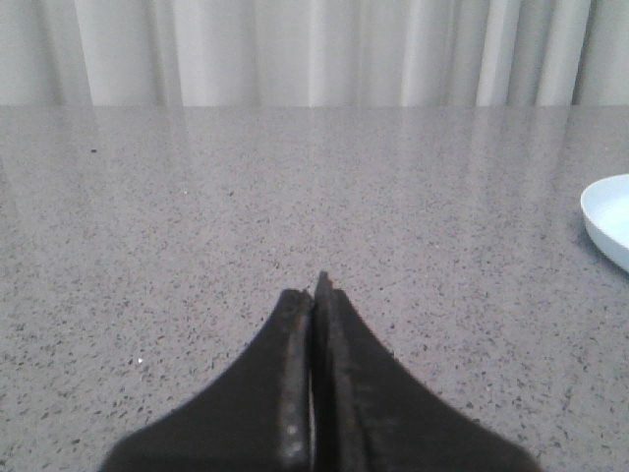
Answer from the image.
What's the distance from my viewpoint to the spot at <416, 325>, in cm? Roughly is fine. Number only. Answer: 24
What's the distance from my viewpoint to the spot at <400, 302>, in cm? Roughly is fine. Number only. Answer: 26
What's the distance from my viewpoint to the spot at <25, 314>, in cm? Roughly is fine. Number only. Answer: 25
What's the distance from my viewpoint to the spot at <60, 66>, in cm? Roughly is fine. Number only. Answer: 69
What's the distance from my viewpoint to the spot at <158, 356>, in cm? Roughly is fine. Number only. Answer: 22
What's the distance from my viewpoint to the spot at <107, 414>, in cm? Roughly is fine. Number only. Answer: 19
